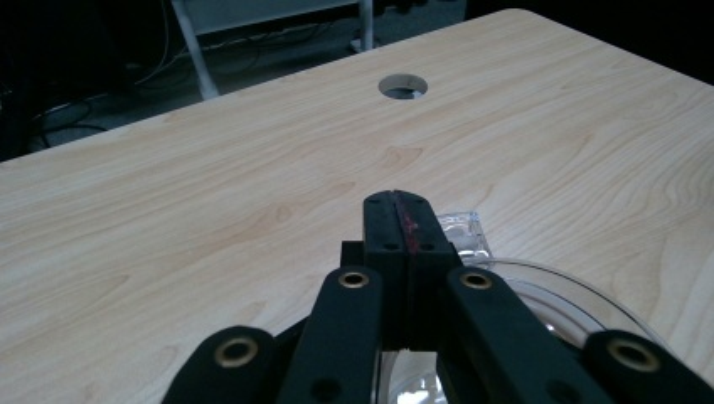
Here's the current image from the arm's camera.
(1) How far from the surface at (169, 249) is the surface at (160, 98)? [m] Round it. Answer in JSON.
Solution: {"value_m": 1.47}
(2) Would you say the surface at (342, 105) or the surface at (243, 202) is farther from the camera? Answer in JSON.
Solution: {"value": "surface at (342, 105)"}
(3) Distance from camera: which is greater, the surface at (160, 98) or the surface at (76, 356)? Answer in JSON.
Solution: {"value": "surface at (160, 98)"}
